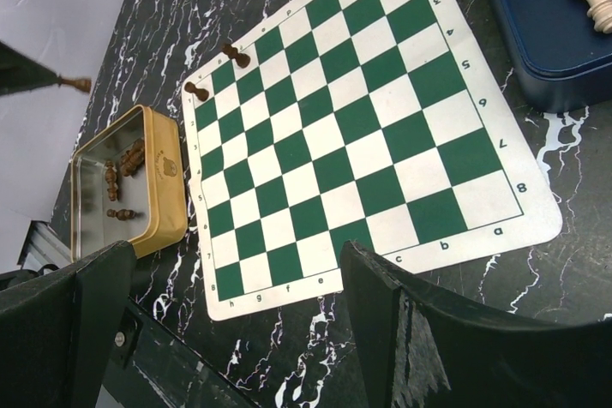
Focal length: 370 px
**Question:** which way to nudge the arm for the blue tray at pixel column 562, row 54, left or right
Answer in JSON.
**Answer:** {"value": "right"}

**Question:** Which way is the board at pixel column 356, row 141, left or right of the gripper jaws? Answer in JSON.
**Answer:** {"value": "right"}

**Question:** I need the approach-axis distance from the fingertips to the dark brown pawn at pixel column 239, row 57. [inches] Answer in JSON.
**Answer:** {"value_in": 13.5}

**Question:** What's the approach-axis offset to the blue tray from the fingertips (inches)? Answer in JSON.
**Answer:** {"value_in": 6.6}

